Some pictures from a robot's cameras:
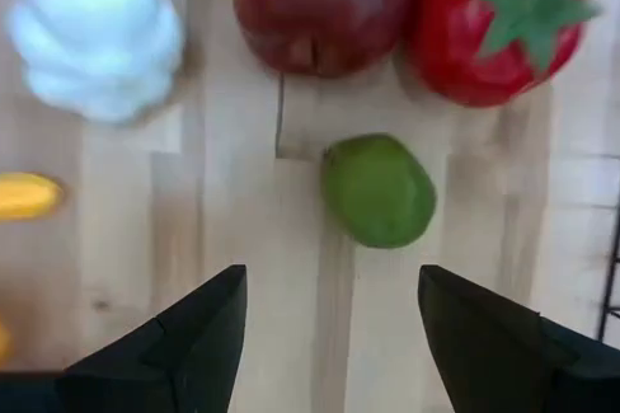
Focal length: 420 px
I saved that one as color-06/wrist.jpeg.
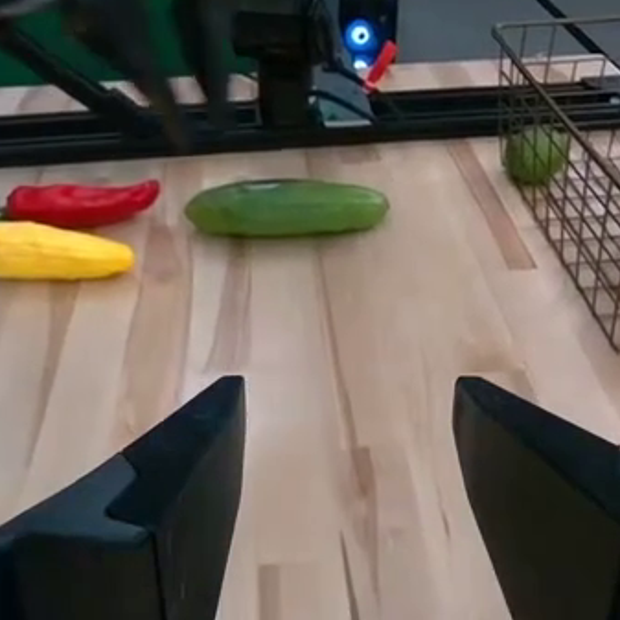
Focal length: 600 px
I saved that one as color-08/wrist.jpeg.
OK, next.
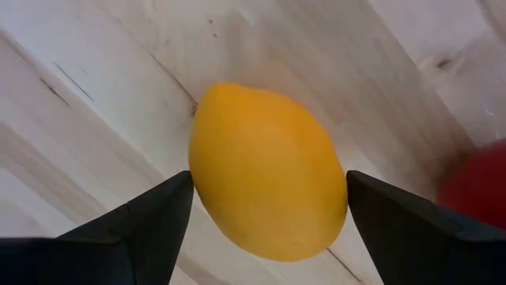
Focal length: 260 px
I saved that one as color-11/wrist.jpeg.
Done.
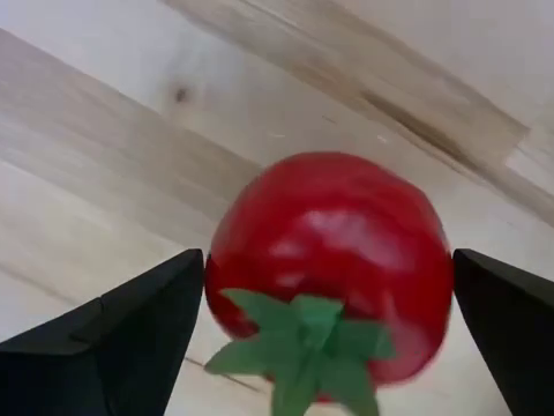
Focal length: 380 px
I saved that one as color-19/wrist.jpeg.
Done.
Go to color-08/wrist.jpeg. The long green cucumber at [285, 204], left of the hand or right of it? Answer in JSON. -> {"estimate": "left"}
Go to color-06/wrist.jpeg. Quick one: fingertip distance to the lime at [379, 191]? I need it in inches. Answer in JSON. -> {"estimate_in": 2.6}
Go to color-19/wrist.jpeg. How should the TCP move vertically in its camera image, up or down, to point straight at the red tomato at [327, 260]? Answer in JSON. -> {"estimate": "up"}
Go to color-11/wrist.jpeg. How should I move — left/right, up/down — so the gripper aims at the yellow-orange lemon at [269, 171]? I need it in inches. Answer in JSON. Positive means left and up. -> {"left_in": 0.2, "up_in": 0.6}
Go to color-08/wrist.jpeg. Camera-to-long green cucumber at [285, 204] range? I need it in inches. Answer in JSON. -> {"estimate_in": 18.6}
